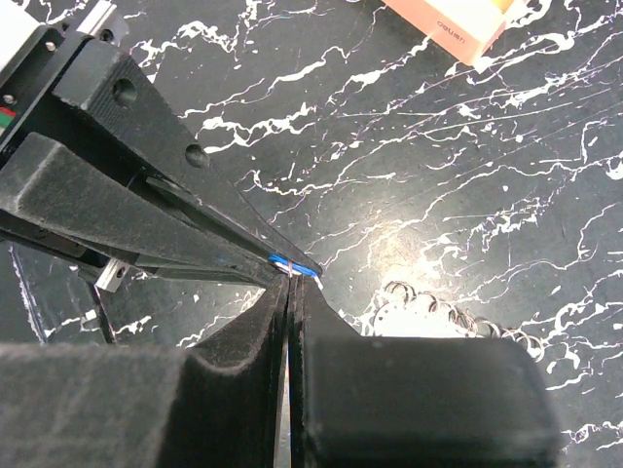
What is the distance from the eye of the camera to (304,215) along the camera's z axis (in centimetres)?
37.6

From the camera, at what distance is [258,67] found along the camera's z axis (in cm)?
39.2

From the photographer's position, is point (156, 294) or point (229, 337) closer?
point (229, 337)

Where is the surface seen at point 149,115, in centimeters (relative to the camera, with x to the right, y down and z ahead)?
(-5.2, -3.9, 12.1)

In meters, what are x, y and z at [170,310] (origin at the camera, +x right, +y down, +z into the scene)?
(-0.143, 0.074, 0.386)

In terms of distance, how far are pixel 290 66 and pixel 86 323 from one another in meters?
0.34

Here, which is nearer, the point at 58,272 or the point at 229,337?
the point at 229,337

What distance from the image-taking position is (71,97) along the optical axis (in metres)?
0.10

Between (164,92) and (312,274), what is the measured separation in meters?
0.33

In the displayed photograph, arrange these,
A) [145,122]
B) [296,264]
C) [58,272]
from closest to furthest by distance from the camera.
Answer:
[145,122]
[296,264]
[58,272]

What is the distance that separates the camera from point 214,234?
150 mm

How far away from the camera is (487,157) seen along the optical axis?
0.36 m

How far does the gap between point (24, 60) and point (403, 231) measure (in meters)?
0.31

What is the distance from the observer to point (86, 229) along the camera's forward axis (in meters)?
0.12

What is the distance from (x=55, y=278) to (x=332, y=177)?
0.31 metres

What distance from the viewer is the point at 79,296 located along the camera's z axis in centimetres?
40.0

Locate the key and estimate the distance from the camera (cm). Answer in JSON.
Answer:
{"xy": [295, 264], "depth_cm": 16.7}

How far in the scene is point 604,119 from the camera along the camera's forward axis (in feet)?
1.15
